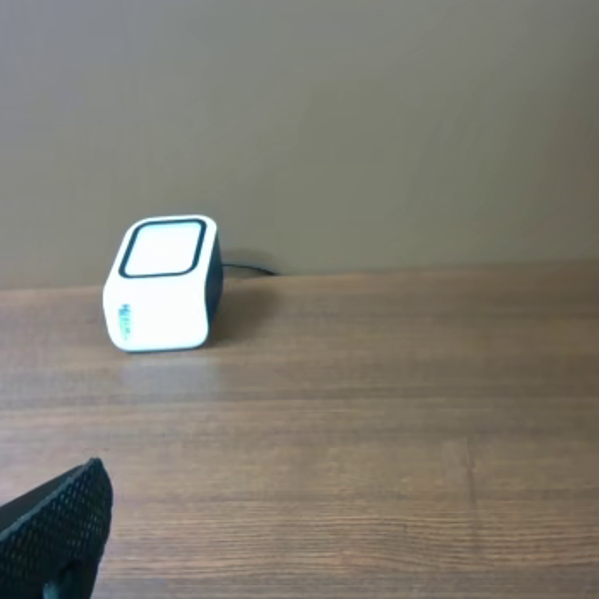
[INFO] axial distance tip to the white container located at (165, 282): 37 centimetres
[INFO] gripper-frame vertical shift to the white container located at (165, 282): 13 centimetres down
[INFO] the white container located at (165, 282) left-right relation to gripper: left
